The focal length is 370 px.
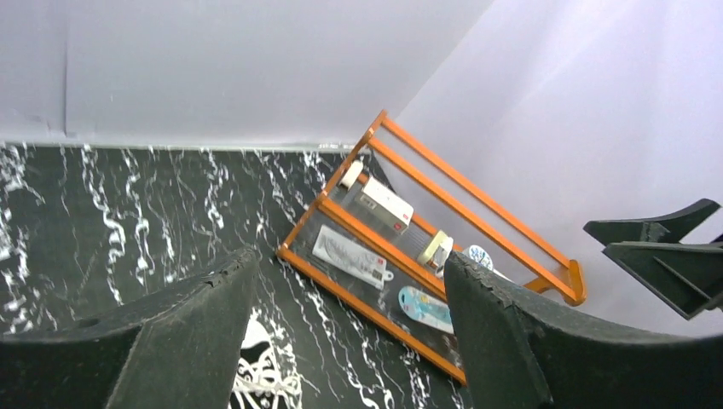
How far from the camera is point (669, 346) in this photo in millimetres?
43

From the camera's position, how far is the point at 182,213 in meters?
0.681

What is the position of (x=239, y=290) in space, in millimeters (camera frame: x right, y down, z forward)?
(-39, 27, 123)

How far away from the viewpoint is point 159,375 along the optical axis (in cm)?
7.4

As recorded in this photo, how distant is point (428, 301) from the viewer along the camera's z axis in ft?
2.770

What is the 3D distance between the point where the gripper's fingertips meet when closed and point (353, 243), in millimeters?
683

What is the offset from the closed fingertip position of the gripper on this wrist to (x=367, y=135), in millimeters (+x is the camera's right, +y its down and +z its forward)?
(22, -135, 449)

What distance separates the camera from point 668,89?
630mm

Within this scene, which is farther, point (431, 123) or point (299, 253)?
point (431, 123)

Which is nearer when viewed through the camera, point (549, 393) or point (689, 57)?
point (549, 393)

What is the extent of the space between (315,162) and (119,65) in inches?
18.86

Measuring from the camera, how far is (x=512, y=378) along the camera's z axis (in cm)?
8.4

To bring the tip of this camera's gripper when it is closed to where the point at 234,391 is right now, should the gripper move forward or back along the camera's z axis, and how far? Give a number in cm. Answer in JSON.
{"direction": "forward", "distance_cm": 36.0}

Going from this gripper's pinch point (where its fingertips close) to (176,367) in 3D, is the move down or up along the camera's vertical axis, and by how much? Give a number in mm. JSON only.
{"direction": "down", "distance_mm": 18}

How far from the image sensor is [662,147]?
2.114ft

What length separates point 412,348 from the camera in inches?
29.82

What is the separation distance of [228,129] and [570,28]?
74.9 cm

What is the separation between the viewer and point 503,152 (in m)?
0.866

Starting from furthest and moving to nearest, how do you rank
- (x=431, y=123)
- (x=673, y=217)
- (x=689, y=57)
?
(x=431, y=123), (x=689, y=57), (x=673, y=217)

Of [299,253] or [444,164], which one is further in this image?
[299,253]

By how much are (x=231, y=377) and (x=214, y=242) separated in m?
0.609

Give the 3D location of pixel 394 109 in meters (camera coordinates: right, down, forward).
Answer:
(0.114, -0.284, 1.063)

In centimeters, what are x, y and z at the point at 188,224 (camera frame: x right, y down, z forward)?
(-30.5, 3.0, 67.5)

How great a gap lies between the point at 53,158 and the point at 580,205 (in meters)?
0.989

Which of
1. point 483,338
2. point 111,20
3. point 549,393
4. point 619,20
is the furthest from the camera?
point 619,20

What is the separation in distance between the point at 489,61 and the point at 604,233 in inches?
23.64

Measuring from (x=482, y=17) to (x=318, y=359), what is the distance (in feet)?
2.782
